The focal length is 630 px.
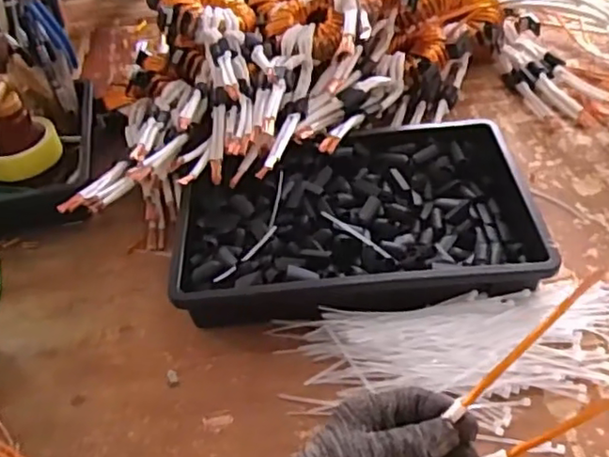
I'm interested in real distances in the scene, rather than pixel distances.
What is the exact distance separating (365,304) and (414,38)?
427 millimetres

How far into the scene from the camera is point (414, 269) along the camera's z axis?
2.005ft

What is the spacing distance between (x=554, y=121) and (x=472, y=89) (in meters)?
0.135

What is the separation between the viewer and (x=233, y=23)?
2.663 feet

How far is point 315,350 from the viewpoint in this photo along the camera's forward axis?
60.6 cm

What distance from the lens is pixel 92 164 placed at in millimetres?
777

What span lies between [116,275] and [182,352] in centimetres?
14.4

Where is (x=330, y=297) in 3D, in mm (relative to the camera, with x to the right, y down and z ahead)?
(25, 67, 611)

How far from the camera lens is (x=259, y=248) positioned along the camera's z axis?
2.115 feet

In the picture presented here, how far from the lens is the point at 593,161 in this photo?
789 mm

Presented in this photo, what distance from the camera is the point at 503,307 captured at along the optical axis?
0.601m

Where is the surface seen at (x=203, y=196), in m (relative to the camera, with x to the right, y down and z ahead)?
(-0.112, -0.036, 0.704)

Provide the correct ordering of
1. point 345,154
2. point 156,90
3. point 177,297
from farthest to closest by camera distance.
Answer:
point 156,90
point 345,154
point 177,297

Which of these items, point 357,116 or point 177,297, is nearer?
point 177,297

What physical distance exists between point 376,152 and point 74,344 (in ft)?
1.311

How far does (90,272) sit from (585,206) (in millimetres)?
572

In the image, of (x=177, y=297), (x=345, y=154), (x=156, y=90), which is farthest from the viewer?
(x=156, y=90)

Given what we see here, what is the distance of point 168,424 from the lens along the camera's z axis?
1.887ft

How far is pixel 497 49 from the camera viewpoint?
3.014 ft

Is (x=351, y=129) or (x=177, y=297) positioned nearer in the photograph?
(x=177, y=297)

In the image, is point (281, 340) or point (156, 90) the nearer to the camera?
point (281, 340)

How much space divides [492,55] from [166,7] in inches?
18.85

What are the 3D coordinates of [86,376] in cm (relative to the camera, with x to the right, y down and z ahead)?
(-20.9, 14.2, 61.1)
